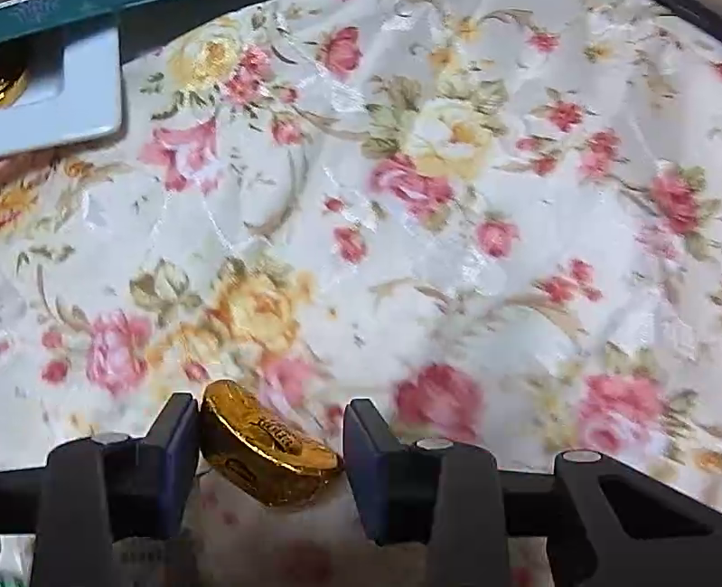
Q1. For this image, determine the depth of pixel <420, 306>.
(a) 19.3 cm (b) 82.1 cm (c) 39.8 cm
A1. a

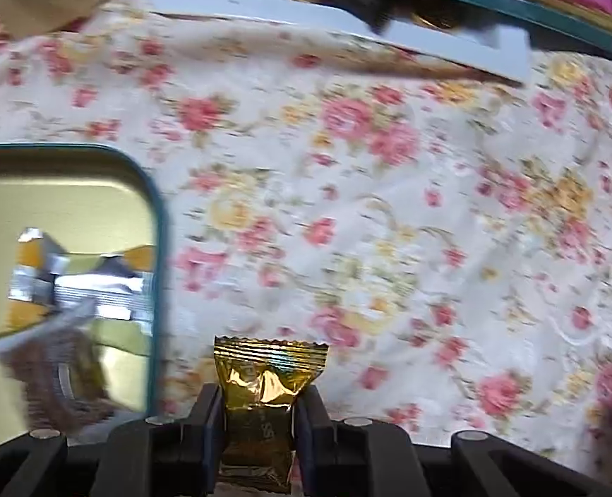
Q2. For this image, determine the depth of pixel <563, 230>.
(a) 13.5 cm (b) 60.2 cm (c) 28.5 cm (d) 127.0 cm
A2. c

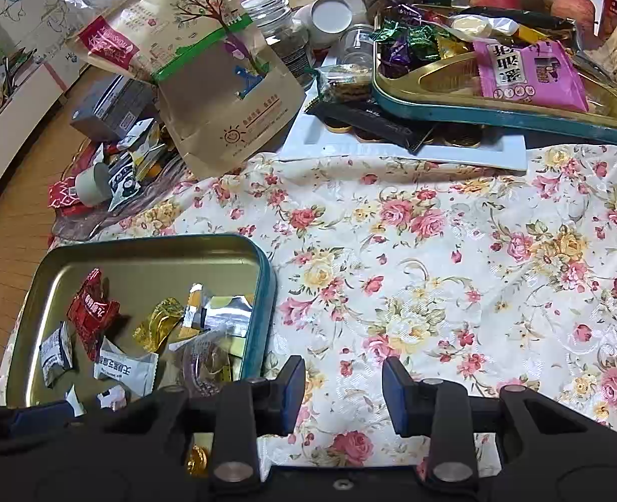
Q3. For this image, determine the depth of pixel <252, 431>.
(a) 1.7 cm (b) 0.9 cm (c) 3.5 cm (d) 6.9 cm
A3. d

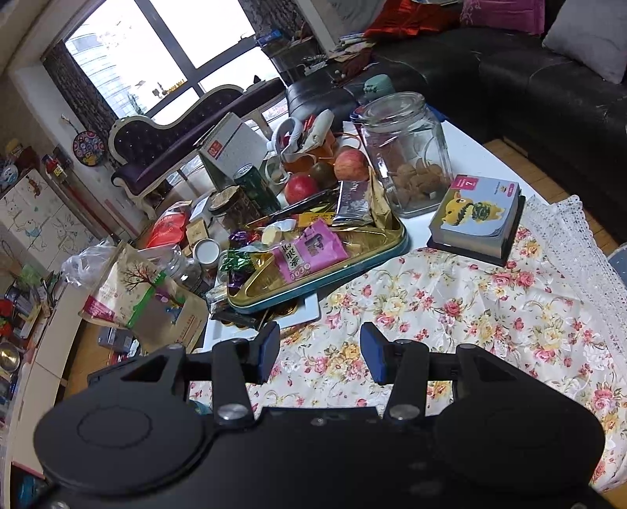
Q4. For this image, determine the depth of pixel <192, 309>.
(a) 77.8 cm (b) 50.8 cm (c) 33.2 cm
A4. b

